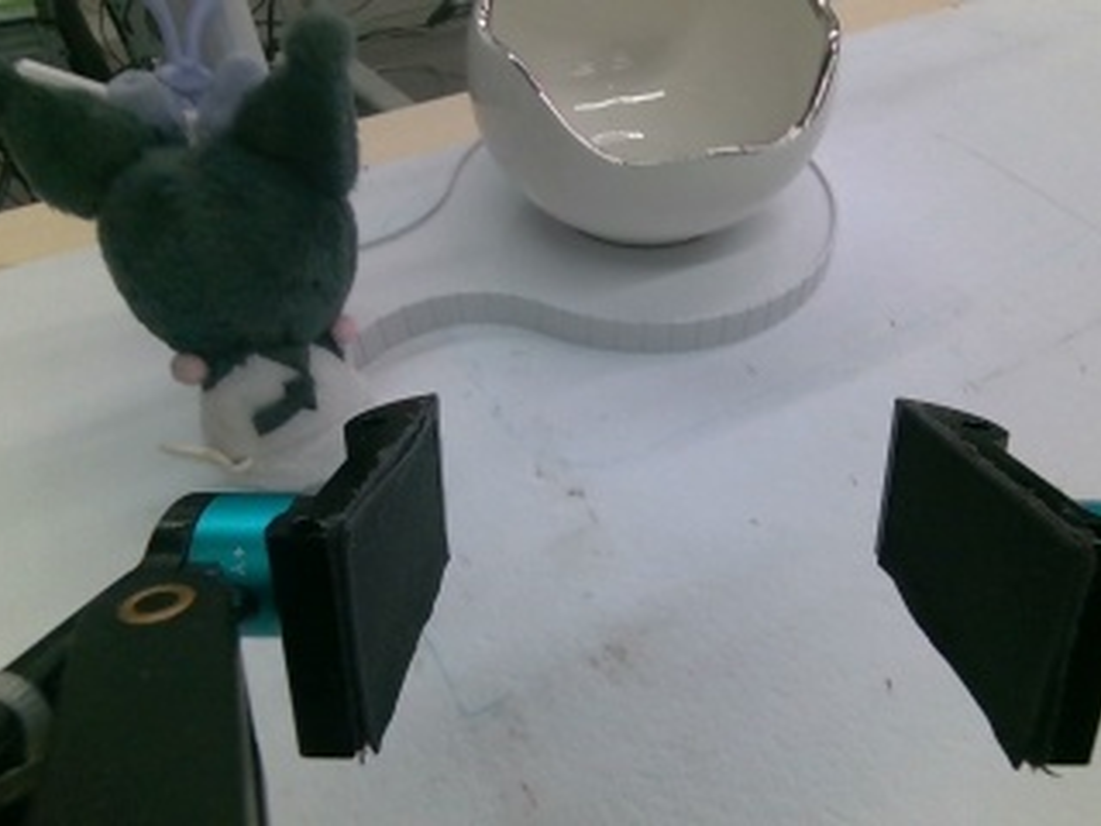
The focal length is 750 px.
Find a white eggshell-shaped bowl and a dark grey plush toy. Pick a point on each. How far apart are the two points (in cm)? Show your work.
White eggshell-shaped bowl: at (648, 101), depth ≈ 31.7 cm
Dark grey plush toy: at (218, 211), depth ≈ 18.0 cm
Offset across the image ≈ 14.2 cm
Depth offset = 31.7 - 18.0 = 13.7 cm
Straight-line distance = √(offset across the image² + depth offset²) = √(14.2² + 13.7²) = 19.7 cm
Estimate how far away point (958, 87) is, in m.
0.42
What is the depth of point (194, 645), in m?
0.06
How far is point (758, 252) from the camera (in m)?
0.30
